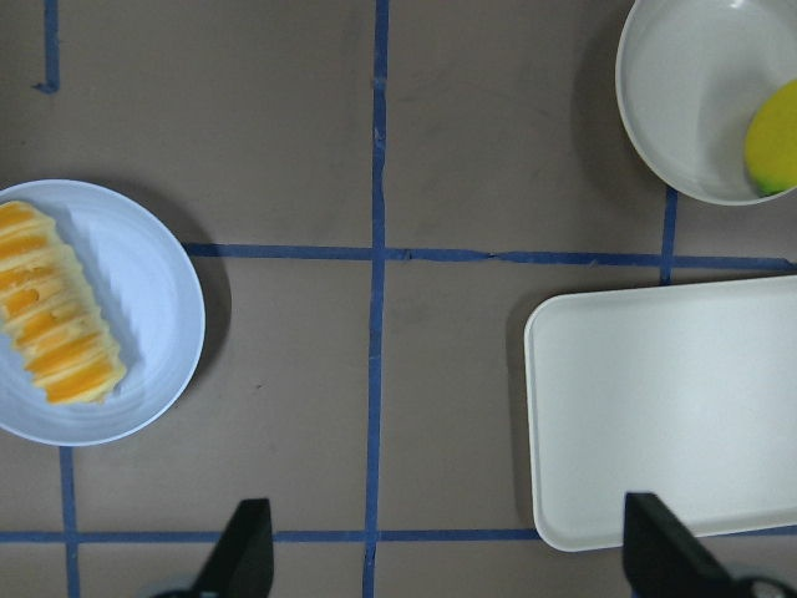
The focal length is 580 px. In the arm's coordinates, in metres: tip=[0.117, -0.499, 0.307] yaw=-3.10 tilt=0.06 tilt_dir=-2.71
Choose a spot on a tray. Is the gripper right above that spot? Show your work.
Tray: pixel (663, 389)
Going straight down, the gripper lands at: (395, 344)
Offset right in the picture ≈ 0.226 m
Offset up in the picture ≈ -0.045 m
Picture right, in the arm's axes = (cos(yaw), sin(yaw)) = (cos(-3.10), sin(-3.10)) = (-0.999, -0.042)
Picture up, in the arm's axes = (-sin(yaw), cos(yaw)) = (0.042, -0.999)
Move = offset right × picture right + offset up × picture up = 0.226 × (-0.999, -0.042) + (-0.045) × (0.042, -0.999) = (-0.228, 0.035) m
Goal = tip + move = (0.117, -0.499) + (-0.228, 0.035) = (-0.111, -0.464) m
Distance to move = √((-0.228)² + 0.035²) = 0.231 m
Lined up (within 0.02 m)? 0.231 ≥ 0.02, so no
